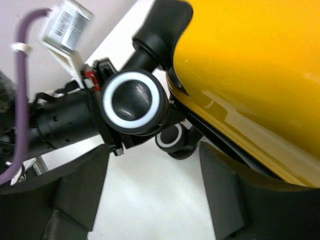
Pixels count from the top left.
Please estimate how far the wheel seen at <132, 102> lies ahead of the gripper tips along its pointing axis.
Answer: ~0.034 m
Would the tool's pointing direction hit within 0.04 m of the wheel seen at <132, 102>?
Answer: yes
